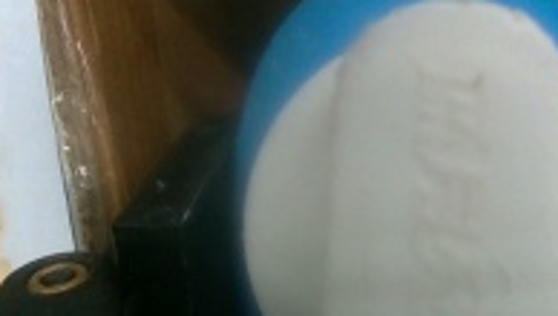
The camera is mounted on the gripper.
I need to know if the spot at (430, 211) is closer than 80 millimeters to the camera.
Yep

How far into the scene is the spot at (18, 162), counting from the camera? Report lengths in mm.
289 millimeters, roughly.

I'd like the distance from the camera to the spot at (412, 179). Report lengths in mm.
63 millimeters.

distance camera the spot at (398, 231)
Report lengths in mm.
About 64 millimeters from the camera.

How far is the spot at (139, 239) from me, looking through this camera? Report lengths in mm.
I'd estimate 74 millimeters.

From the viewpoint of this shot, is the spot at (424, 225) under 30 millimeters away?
Nope

